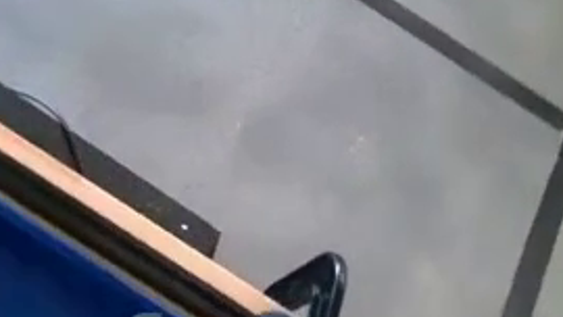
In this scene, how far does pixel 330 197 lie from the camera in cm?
163.1

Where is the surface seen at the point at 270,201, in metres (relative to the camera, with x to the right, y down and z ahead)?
(-0.030, 0.099, 1.560)

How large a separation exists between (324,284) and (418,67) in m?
1.491

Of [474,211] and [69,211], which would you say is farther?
[474,211]

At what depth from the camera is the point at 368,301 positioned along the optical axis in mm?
1549

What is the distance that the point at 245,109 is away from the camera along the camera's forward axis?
5.389 ft

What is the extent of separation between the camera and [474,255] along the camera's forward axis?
1724mm

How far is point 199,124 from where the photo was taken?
61.98 inches

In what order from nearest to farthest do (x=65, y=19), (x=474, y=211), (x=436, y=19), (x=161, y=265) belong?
1. (x=161, y=265)
2. (x=65, y=19)
3. (x=474, y=211)
4. (x=436, y=19)

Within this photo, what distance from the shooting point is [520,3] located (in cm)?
219.0

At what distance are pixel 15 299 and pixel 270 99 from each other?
50.63 inches

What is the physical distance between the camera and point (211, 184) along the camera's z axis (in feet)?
4.980

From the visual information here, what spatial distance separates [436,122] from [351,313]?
599 millimetres

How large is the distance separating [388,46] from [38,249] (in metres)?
1.576

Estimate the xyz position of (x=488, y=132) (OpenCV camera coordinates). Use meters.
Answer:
(0.528, -0.061, 1.916)

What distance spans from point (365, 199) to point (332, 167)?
107 millimetres

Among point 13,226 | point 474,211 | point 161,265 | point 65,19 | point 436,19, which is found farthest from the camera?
point 436,19

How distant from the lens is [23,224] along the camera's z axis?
0.439 metres

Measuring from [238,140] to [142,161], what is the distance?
0.791 ft

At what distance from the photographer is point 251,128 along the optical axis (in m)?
1.629

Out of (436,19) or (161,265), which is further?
(436,19)

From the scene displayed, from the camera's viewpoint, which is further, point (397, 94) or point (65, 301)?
point (397, 94)

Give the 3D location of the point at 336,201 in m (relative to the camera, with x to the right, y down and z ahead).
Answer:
(0.122, 0.102, 1.631)
